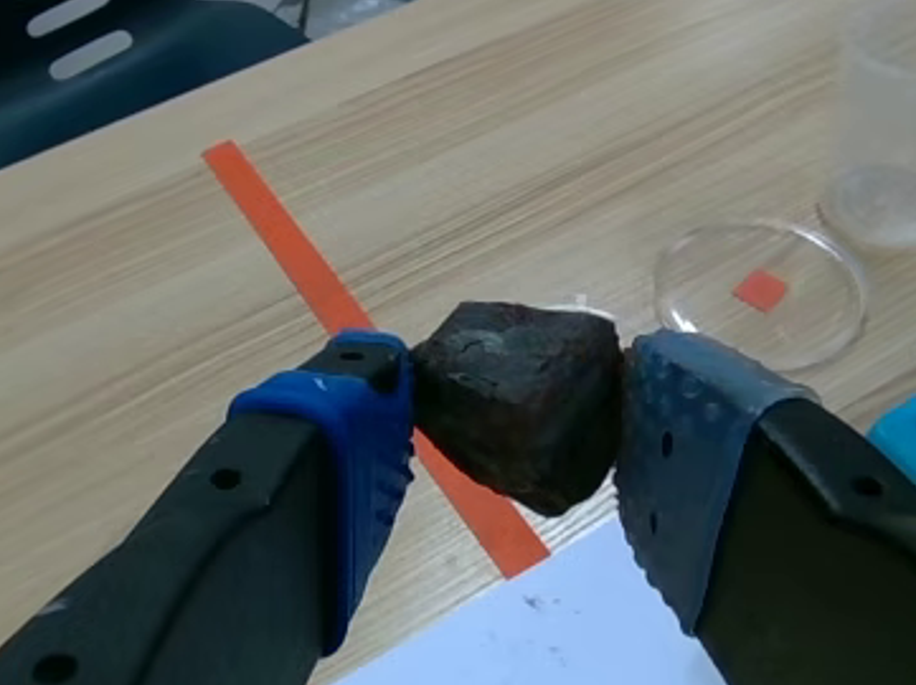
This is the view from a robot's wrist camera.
Query: Ignore everything else; how wide is the dark brown rough mineral chunk at <516, 386> (metres)? Format: JSON
Result: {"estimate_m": 0.028}
Query: Camera distance of the dark brown rough mineral chunk at <516, 386> (metres)? Format: JSON
Result: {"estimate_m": 0.131}
